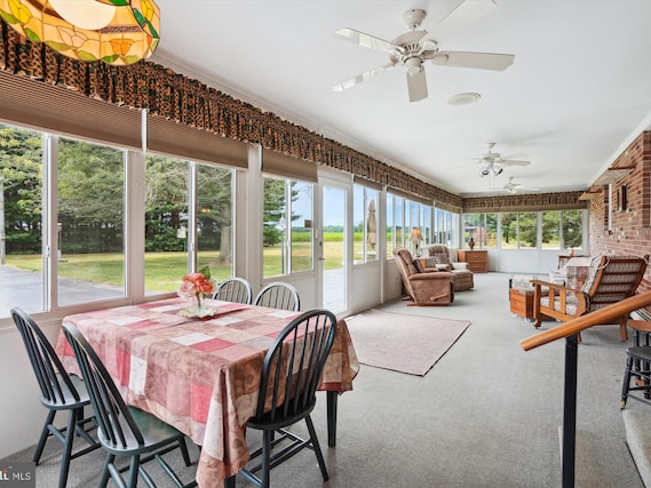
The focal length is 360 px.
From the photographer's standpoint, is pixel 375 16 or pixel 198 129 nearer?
pixel 375 16

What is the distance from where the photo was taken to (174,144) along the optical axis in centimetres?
275

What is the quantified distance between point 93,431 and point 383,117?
387 cm

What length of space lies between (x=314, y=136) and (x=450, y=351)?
2.86 m

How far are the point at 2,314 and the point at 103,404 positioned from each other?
1207mm

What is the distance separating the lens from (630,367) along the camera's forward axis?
98.8 inches

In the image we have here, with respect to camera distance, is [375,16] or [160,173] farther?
[160,173]

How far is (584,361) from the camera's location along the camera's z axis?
3.53 m

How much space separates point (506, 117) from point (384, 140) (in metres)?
1.57

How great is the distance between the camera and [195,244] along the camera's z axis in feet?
10.2

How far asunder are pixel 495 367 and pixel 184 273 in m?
2.98

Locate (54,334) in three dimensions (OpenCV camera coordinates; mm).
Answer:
(-1698, 565, 2226)

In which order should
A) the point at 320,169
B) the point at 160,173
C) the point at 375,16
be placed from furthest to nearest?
the point at 320,169, the point at 160,173, the point at 375,16

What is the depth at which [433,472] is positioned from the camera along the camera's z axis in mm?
1892

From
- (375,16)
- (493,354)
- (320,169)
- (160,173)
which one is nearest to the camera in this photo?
(375,16)

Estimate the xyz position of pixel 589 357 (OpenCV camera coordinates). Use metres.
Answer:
(2.68, 1.15, 3.66)

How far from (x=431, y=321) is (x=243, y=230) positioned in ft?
10.0

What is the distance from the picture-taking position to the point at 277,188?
4.00 meters

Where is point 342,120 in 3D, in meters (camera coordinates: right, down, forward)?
(0.20, -1.46, 4.22)

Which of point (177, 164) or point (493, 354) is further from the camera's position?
point (493, 354)

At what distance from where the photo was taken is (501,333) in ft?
14.8

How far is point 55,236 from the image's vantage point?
2275 mm

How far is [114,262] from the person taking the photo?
2.58 meters
